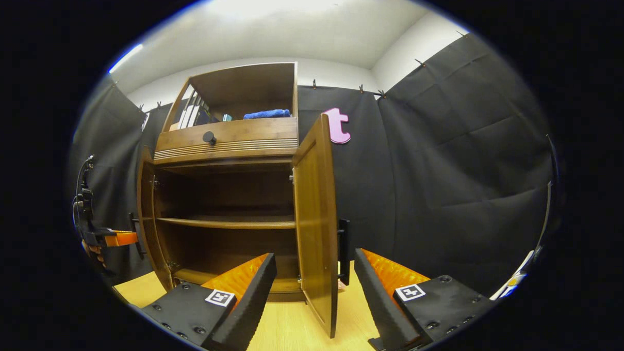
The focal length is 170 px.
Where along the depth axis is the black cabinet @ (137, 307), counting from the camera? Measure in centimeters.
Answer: There isn't a black cabinet in this view.
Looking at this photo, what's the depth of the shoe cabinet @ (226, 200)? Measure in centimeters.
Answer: 82.8 centimeters
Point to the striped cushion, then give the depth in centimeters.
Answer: This image doesn't seem to have a striped cushion in it.
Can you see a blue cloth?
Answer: yes
